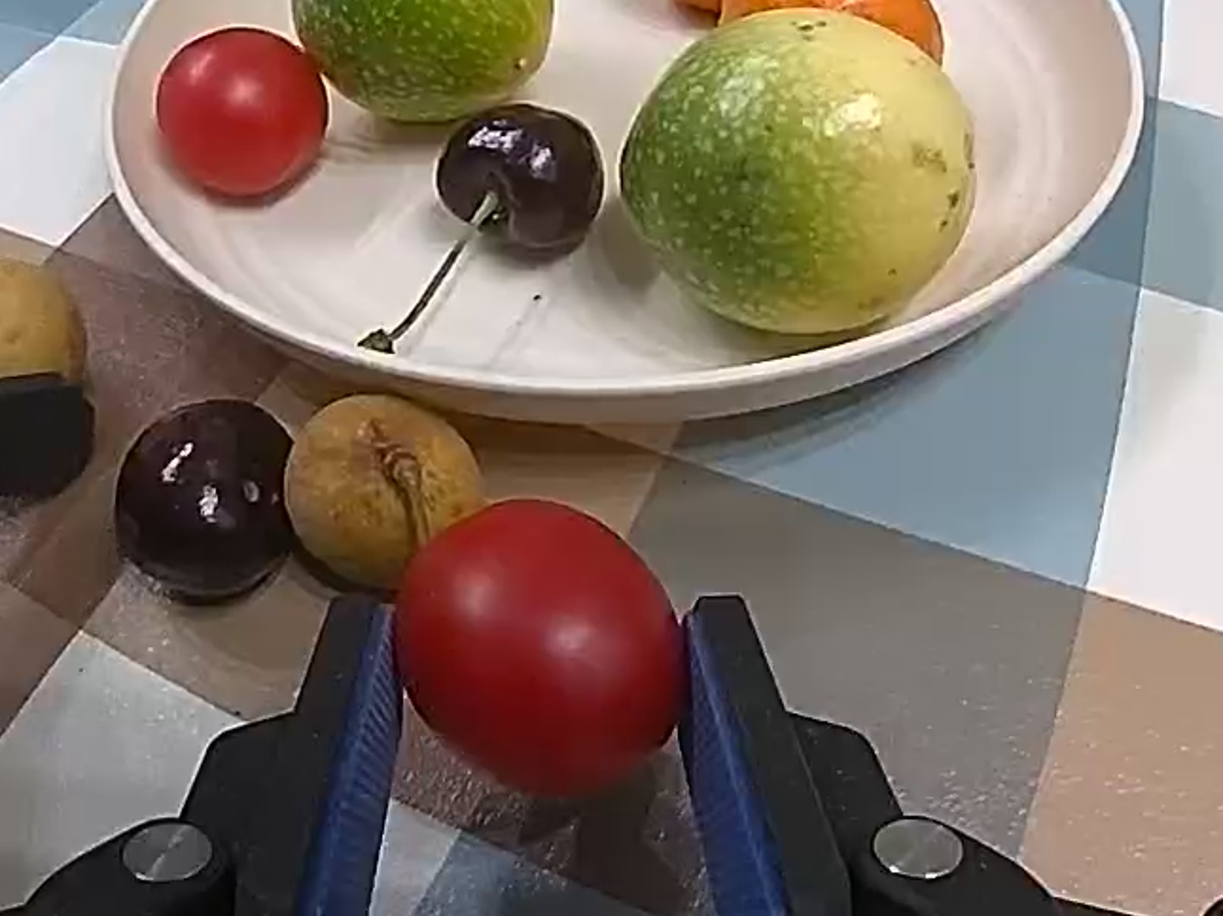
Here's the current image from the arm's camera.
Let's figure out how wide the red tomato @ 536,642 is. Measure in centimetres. 3.1 centimetres
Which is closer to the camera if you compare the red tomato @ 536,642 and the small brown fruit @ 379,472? The red tomato
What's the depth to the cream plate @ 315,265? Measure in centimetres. 20.2 centimetres
